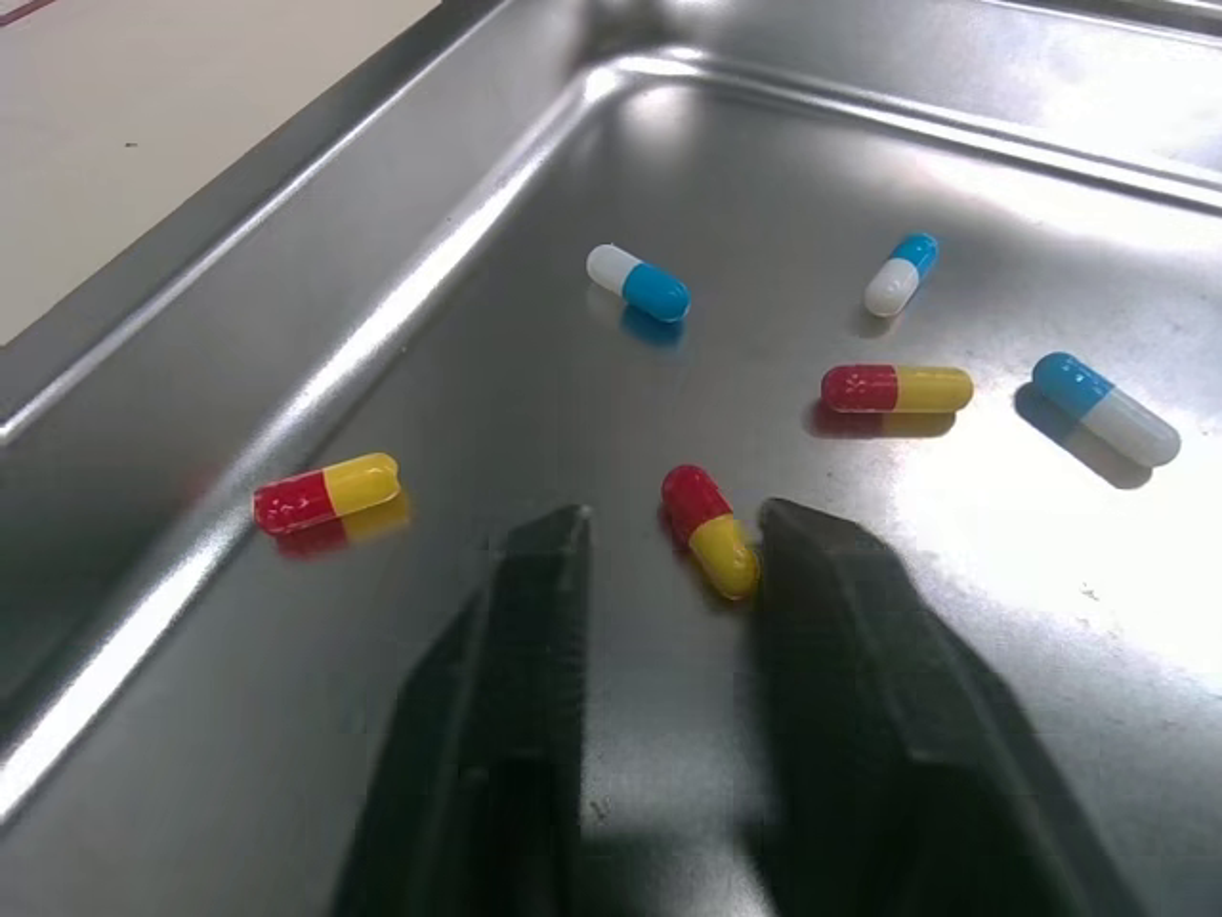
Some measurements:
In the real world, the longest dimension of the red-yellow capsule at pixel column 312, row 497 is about 20mm.
